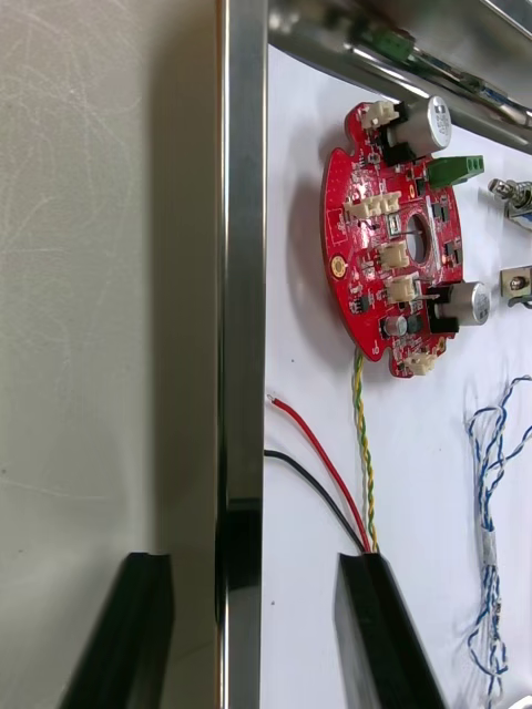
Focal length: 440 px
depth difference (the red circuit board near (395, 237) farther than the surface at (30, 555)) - 0.054 m
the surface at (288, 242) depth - 0.140 m
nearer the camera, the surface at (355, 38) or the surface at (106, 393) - the surface at (106, 393)
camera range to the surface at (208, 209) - 0.123 m
